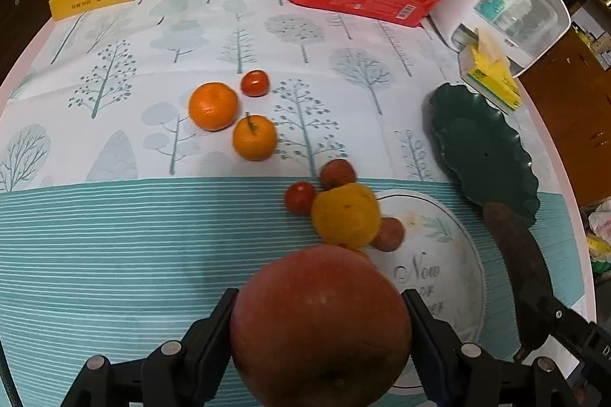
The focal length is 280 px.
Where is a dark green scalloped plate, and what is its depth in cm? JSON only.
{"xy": [476, 143], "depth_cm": 35.5}
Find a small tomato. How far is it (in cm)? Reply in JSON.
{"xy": [300, 194], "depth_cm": 22.3}
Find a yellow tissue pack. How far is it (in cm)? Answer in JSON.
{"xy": [494, 77], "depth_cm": 39.4}
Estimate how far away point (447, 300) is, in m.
0.26
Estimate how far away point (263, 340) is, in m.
0.08
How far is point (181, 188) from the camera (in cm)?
21.5
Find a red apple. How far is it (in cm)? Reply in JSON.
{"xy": [322, 331], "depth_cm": 7.4}
